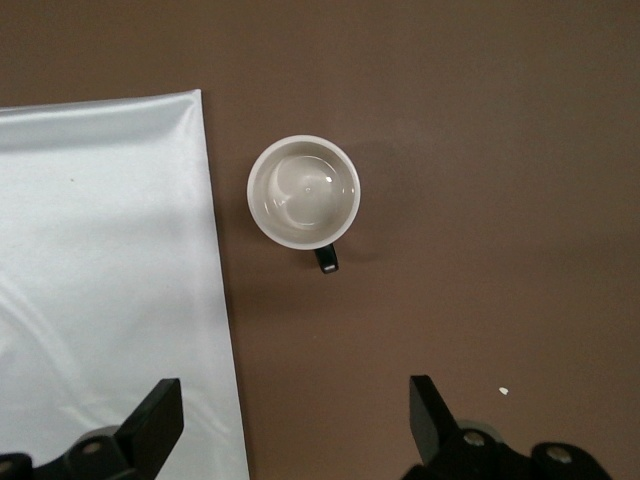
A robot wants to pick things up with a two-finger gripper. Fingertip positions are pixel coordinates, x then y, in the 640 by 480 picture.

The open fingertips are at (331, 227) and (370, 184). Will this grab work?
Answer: No

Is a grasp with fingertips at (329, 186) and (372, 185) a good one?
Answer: Yes

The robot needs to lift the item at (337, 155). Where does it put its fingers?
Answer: [[286, 205], [287, 267]]

